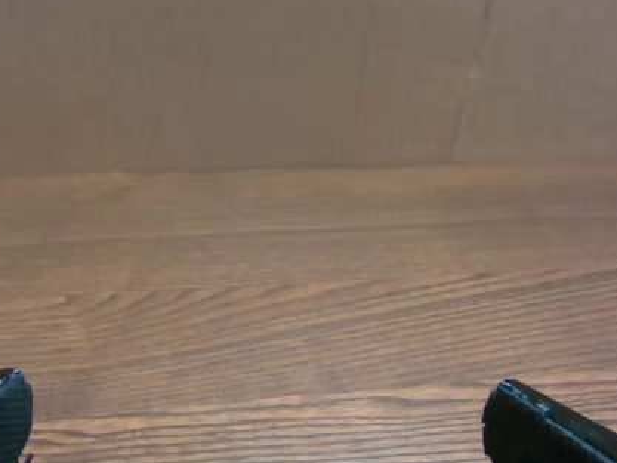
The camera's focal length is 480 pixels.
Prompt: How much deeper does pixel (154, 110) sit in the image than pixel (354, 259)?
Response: 9.9 cm

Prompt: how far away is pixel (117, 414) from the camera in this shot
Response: 27.9 cm

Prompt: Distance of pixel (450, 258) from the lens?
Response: 47.0 cm

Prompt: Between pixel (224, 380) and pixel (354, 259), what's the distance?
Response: 18.5 cm

